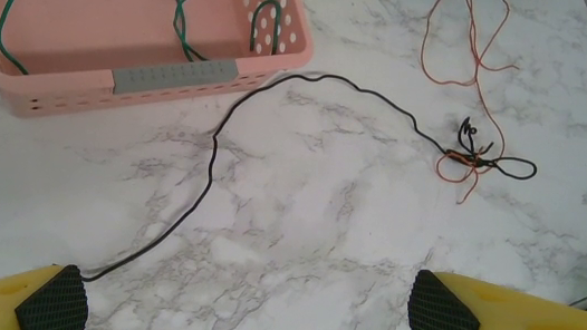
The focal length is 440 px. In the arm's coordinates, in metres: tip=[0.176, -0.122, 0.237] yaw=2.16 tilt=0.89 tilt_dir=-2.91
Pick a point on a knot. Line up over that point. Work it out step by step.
Knot: at (470, 159)
Going straight down, the gripper lands at: (115, 292)
Gap right in the picture: about 0.350 m
Gap up in the picture: about 0.141 m
Picture right, in the arm's axes = (cos(yaw), sin(yaw)) = (cos(2.16), sin(2.16)) = (-0.556, 0.831)
Picture up, in the arm's axes = (-sin(yaw), cos(yaw)) = (-0.831, -0.556)
Move = gap right * picture right + gap up * picture up = 0.350 * (-0.556, 0.831) + 0.141 * (-0.831, -0.556) = (-0.312, 0.212) m
New position = tip + move = (0.176, -0.122) + (-0.312, 0.212) = (-0.136, 0.090) m
Distance to move = sqrt((-0.312)^2 + 0.212^2) = 0.377 m
Lined up before moving (within 0.02 m)? 0.377 >= 0.02, so no
